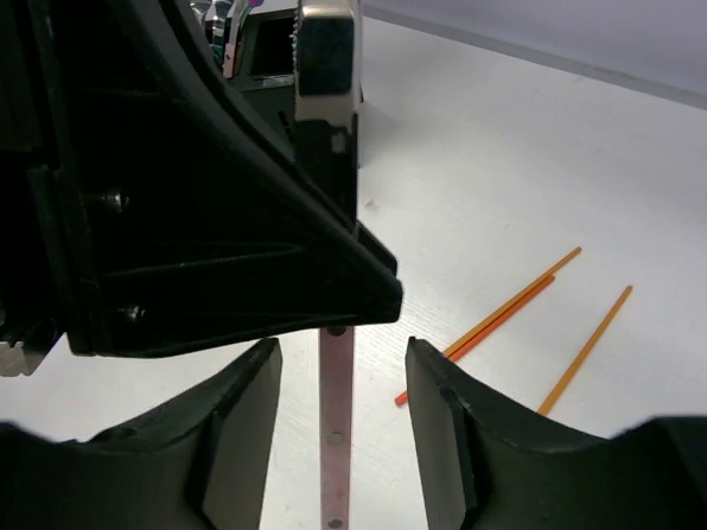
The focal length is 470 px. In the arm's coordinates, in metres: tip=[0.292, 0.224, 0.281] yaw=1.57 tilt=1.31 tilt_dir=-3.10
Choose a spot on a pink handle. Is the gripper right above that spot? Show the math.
Pink handle: pixel (336, 440)
Going straight down, the gripper lands at: (341, 348)
Gap right in the picture ≈ -0.006 m
Gap up in the picture ≈ -0.025 m
Picture right, in the arm's axes = (cos(yaw), sin(yaw)) = (cos(1.57), sin(1.57)) = (0.001, 1.000)
Picture up, in the arm's axes = (-sin(yaw), cos(yaw)) = (-1.000, 0.001)
Move = gap right × picture right + gap up × picture up = -0.006 × (0.001, 1.000) + (-0.025) × (-1.000, 0.001) = (0.025, -0.006) m
Goal = tip + move = (0.292, 0.224) + (0.025, -0.006) = (0.317, 0.218) m
Length of the move = √(0.025² + (-0.006)²) = 0.026 m
Lined up (within 0.02 m)? 0.026 ≥ 0.02, so no
